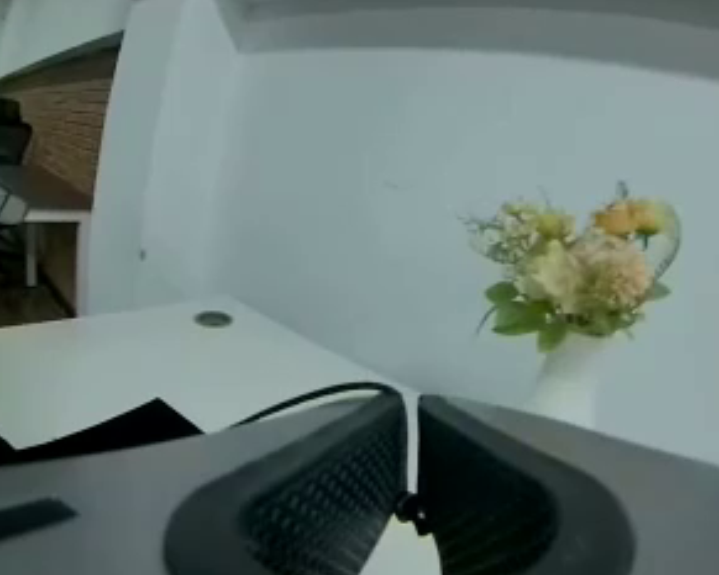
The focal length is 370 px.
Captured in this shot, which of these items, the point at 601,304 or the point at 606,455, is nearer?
the point at 606,455

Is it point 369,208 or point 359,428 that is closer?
point 359,428

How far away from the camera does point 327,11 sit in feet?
2.357

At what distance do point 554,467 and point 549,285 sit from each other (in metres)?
0.226

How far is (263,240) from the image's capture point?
3.026ft

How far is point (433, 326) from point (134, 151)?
880 mm

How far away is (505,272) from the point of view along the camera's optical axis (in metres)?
0.346

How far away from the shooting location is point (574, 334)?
0.869 ft

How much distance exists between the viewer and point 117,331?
21.42 inches

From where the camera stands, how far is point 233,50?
34.60 inches

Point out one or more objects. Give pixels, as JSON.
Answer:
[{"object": "cord", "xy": [329, 391]}]

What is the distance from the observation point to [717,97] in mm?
367

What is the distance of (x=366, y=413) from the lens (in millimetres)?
106

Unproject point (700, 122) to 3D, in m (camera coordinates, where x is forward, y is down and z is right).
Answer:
(0.393, -0.234, 0.523)

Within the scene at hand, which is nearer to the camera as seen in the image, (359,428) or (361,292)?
(359,428)

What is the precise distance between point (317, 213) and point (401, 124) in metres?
0.272

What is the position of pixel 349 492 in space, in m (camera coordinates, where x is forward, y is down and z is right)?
(0.092, 0.051, -0.003)

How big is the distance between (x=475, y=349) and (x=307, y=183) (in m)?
0.501
